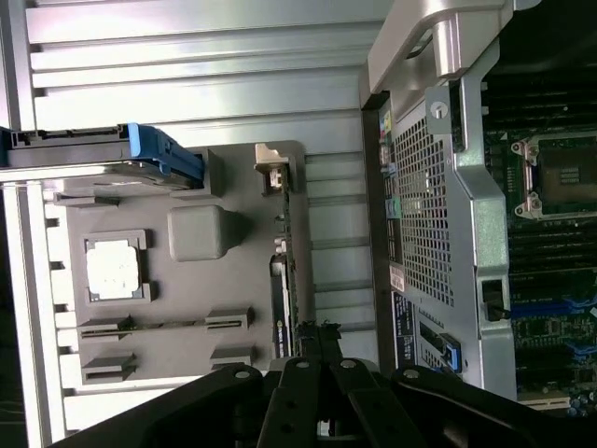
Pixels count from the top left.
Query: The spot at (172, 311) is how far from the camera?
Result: 33.2 centimeters
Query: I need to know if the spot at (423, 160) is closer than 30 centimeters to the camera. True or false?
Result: True
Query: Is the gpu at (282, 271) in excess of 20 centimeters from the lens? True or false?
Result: True
